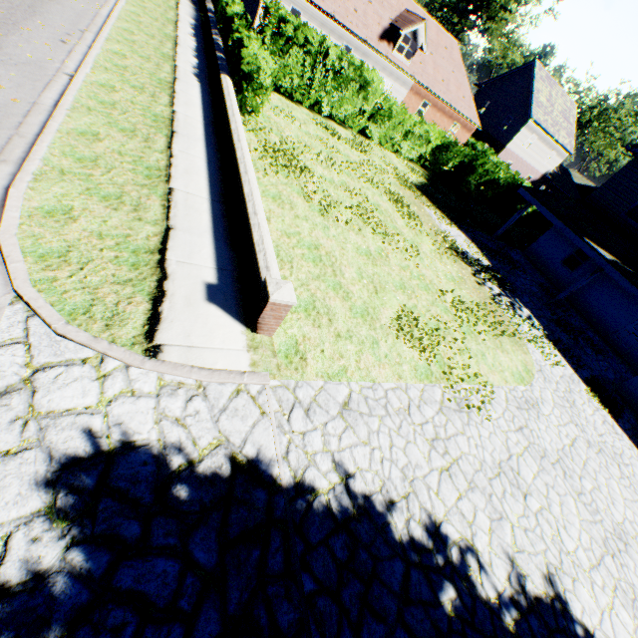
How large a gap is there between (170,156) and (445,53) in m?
37.9

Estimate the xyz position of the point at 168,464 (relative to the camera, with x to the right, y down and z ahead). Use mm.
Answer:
(-1639, 1584, 3484)

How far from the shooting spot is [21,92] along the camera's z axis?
20.8ft

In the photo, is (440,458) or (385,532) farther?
(440,458)

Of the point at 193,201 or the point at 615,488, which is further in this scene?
the point at 615,488

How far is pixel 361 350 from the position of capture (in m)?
6.43

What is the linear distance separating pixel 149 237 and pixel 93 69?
635cm

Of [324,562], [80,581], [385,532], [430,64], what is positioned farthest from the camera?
[430,64]

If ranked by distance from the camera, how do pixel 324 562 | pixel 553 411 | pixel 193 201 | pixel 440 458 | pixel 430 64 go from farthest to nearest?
1. pixel 430 64
2. pixel 553 411
3. pixel 193 201
4. pixel 440 458
5. pixel 324 562

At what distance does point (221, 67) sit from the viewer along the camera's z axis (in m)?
11.2

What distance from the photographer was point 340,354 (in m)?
6.05

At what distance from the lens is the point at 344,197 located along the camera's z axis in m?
11.3

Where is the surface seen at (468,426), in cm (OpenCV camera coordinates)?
(307, 221, 657)

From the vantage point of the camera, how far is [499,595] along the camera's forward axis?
4504 millimetres

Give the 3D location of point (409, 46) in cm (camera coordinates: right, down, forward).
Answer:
(805, -2433, 2847)

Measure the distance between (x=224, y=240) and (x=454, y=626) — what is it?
6858 mm

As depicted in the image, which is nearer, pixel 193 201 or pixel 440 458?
pixel 440 458

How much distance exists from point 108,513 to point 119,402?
44.6 inches

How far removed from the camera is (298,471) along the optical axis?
13.8 feet

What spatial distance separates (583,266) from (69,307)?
23327 mm

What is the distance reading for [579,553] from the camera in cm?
581

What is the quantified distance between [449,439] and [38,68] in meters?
11.9

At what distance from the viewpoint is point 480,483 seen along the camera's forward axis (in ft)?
18.7
